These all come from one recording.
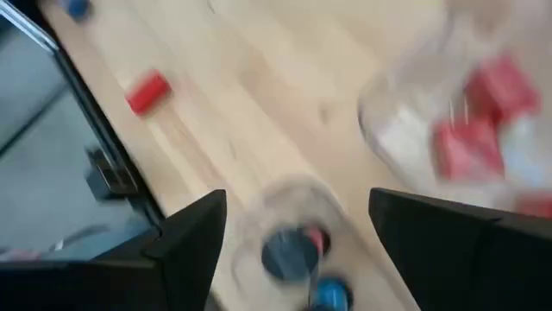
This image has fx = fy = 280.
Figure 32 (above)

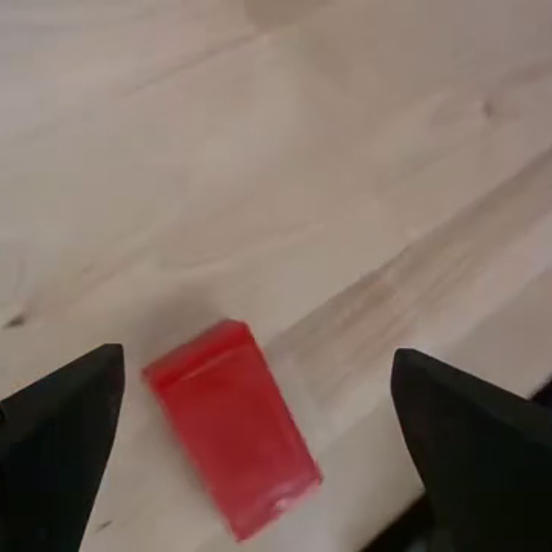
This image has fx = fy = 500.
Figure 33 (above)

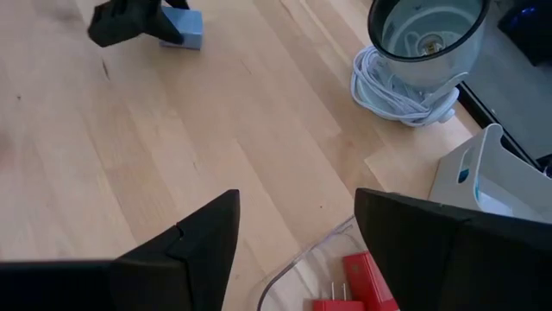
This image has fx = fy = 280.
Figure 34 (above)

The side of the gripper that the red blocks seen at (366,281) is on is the right.
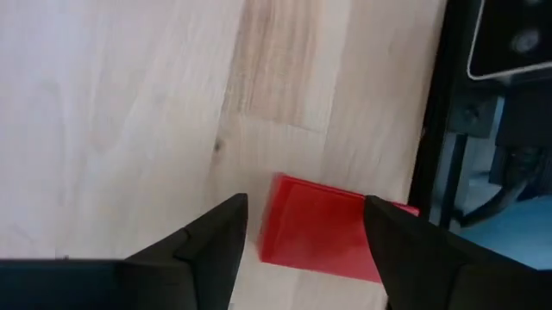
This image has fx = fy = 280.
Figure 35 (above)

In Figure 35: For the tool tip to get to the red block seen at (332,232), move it 1 cm right, 1 cm down and 1 cm back.
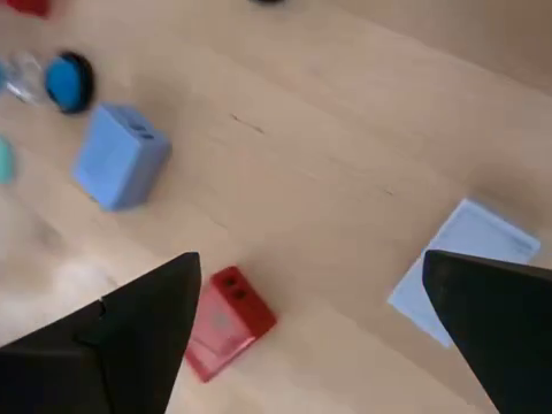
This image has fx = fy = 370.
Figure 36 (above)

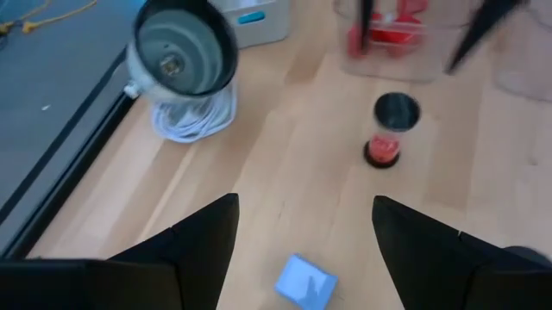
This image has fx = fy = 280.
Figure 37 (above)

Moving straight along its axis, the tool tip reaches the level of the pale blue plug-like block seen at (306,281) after 14 cm.
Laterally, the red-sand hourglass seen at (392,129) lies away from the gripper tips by 10 cm right.
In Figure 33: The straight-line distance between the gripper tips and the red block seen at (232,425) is 5 cm.
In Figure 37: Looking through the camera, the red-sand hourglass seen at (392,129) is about 28 cm away.
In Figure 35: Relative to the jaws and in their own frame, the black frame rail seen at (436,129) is 7 cm right, 2 cm up and 3 cm forward.
